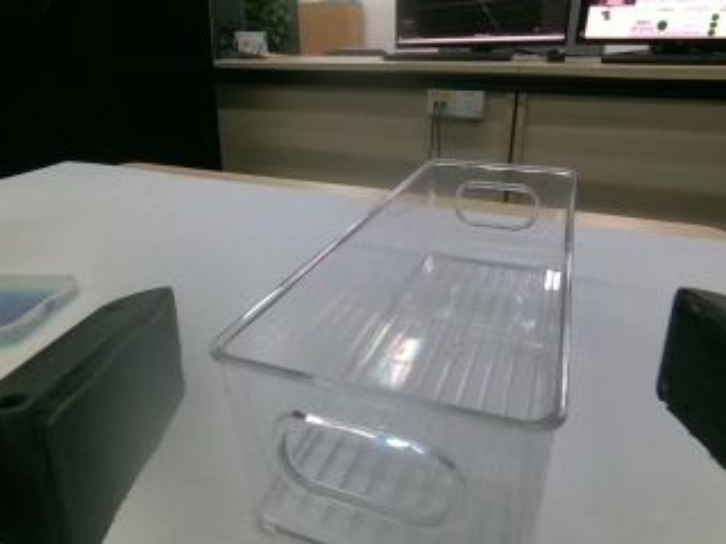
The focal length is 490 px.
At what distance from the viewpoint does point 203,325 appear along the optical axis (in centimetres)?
29.6

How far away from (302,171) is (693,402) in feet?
5.713

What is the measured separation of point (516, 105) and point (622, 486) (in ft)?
4.642

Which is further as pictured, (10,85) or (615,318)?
(10,85)

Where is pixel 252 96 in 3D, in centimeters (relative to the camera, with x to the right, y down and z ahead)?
(-37.8, -60.6, 170.2)

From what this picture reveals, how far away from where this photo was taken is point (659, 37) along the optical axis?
4.833 ft

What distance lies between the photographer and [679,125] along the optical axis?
1300 millimetres

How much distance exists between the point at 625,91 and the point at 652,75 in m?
0.086

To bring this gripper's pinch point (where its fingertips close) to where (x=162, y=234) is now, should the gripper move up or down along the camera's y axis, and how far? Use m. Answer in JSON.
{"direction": "up", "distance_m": 0.039}

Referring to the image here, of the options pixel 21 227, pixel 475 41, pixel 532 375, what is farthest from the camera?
pixel 475 41

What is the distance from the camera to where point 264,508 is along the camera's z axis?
170 mm

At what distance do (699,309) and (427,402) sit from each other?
67mm

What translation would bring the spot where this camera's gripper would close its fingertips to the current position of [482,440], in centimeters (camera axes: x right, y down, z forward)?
(1.8, 3.5, 0.8)

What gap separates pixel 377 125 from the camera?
1.589 meters

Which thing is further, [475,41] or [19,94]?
[475,41]

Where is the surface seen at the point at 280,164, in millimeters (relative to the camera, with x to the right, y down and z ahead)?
(-296, -387, 1776)

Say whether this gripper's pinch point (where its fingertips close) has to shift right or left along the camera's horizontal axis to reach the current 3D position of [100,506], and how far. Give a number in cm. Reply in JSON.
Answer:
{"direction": "left", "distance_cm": 4.7}

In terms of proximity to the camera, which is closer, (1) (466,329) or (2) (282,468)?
(2) (282,468)

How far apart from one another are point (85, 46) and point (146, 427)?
149.8 cm

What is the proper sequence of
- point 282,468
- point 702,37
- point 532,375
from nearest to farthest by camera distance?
point 282,468, point 532,375, point 702,37

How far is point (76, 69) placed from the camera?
1243mm

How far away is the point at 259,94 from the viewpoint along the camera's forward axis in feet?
5.548

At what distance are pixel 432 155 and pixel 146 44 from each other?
2.874 ft

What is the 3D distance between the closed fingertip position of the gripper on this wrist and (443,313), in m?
0.194

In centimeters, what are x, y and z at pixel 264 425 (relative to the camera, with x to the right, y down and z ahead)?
(-3.0, 4.6, 15.0)

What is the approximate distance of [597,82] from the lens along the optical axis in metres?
1.308

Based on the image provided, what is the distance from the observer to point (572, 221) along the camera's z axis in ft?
0.759
